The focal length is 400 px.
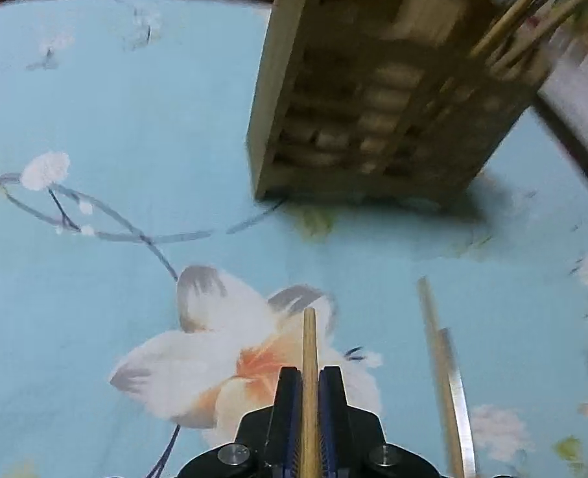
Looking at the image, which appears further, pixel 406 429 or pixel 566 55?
pixel 566 55

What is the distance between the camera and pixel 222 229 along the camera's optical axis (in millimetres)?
221

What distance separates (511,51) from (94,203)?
10.46 inches

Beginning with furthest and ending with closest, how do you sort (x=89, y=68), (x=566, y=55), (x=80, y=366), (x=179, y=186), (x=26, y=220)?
(x=566, y=55), (x=89, y=68), (x=179, y=186), (x=26, y=220), (x=80, y=366)

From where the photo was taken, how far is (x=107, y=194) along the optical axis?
0.215m

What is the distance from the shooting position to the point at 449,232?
272 mm

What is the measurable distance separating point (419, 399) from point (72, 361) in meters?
0.168

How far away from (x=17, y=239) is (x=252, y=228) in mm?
135

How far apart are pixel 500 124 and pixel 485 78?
0.042m

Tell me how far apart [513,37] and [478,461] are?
10.04 inches

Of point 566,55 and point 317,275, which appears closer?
point 317,275

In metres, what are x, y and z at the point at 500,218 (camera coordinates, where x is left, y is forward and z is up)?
(-0.173, 0.305, 0.020)

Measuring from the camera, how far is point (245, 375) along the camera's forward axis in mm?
171

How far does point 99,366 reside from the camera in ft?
0.506

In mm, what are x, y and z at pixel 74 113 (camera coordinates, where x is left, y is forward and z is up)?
(161, 253, 96)

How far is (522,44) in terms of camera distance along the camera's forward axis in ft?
0.650

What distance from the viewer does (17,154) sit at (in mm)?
216

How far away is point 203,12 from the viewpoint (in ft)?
1.359

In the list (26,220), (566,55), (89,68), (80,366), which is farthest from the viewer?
(566,55)

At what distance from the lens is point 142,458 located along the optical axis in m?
0.135

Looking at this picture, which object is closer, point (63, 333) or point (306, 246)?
point (63, 333)

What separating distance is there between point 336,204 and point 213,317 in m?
0.114

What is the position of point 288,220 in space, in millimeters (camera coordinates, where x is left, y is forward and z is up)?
(4, 238, 11)
